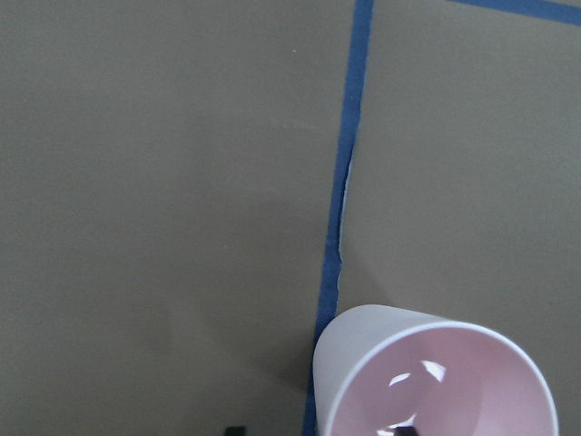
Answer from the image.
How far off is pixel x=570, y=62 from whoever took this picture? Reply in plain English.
22.7 cm or so.
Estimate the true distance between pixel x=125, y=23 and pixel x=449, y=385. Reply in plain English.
It's about 23.2 cm.
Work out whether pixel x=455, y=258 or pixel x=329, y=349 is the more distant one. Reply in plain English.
Looks like pixel x=455, y=258.
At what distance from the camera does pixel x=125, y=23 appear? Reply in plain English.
Roughly 20.4 cm.
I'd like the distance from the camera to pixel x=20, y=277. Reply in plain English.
I'd estimate 19.9 cm.
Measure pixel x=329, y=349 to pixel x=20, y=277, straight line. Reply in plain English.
roughly 14.8 cm
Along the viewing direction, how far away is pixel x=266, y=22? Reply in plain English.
The depth is 21.1 cm.
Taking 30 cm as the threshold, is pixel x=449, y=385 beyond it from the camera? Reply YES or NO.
NO
